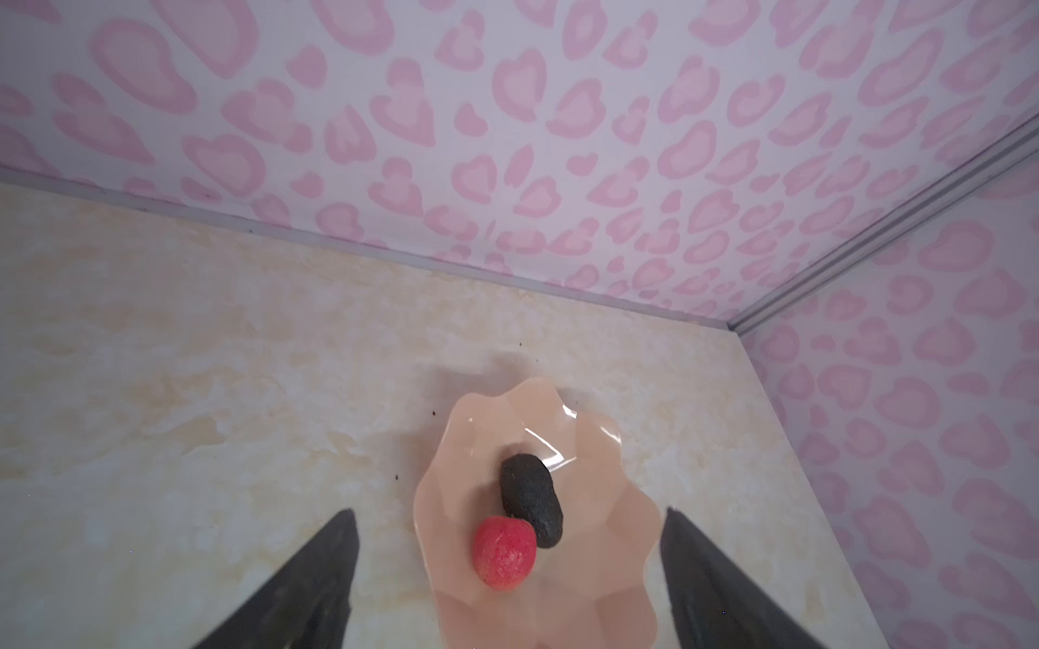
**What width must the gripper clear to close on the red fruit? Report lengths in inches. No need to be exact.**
The breadth of the red fruit is about 2 inches.

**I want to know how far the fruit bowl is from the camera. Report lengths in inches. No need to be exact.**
Relative to the camera, the fruit bowl sits at a depth of 13 inches.

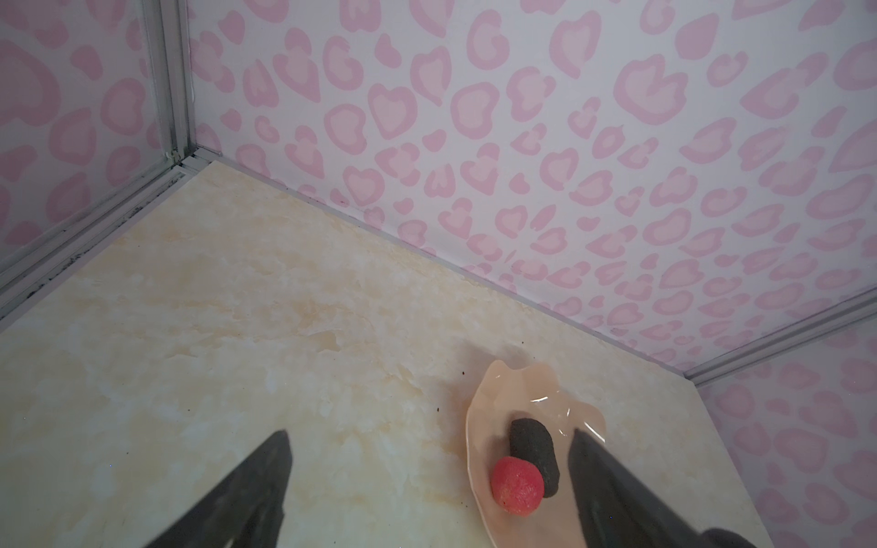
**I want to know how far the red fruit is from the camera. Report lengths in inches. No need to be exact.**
Relative to the camera, the red fruit sits at a depth of 13 inches.

